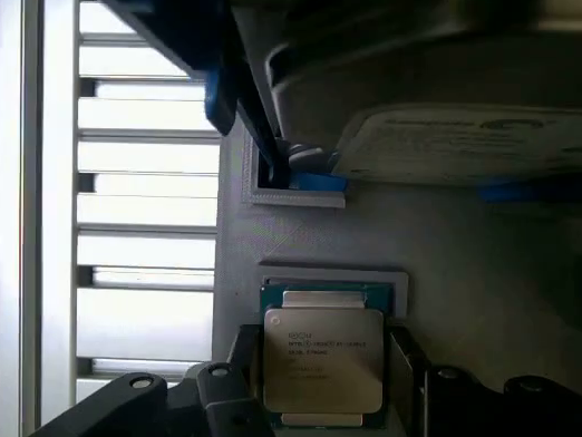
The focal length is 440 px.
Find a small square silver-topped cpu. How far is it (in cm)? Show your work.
Pixel: (325, 353)
Endpoints: (322, 414), (325, 308)
Span in the image = sqrt((325 - 322)**2 + (414 - 308)**2) = 106 px
True span ~ 3.5 cm
Distance from the camera = focal length * true span / span in the image = 440 * 3.5 / 106 = 14.5 cm
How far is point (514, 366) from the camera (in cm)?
17.5
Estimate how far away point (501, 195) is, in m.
0.162
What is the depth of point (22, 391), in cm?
18.8
